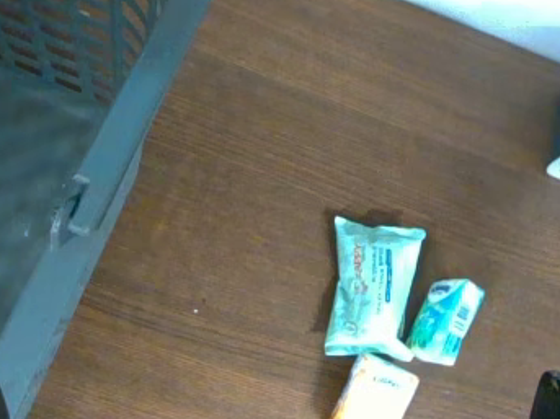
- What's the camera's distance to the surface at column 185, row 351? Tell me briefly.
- Looking through the camera, the surface at column 185, row 351 is about 46.2 centimeters away.
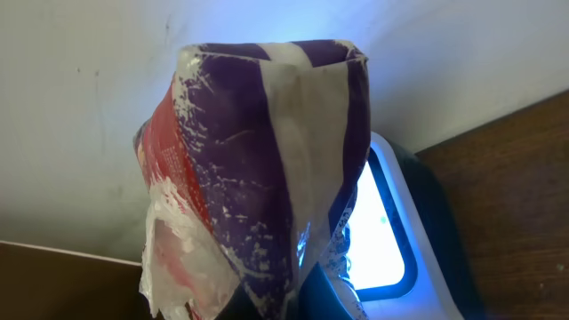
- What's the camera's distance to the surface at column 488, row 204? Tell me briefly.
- Looking through the camera, the surface at column 488, row 204 is about 18.1 centimeters away.
